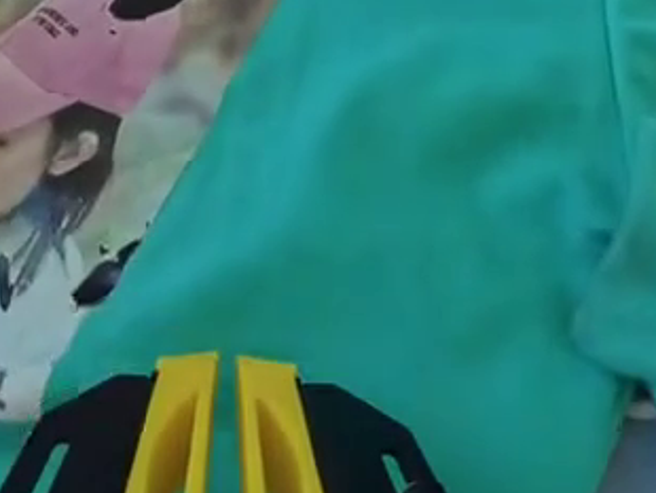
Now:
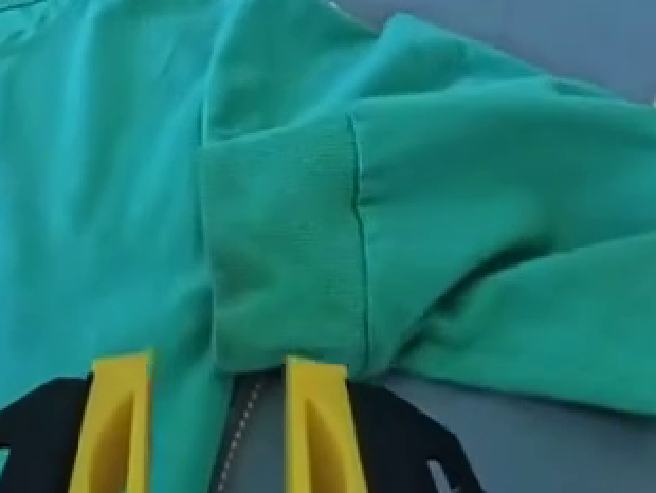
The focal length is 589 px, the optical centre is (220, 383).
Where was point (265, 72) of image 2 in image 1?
out of view
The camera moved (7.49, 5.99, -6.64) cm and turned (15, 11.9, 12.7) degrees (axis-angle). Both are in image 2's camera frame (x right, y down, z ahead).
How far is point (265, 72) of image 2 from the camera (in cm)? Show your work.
Match in image 1: out of view, so can't triangulate
Depth ≈ 29.3 cm
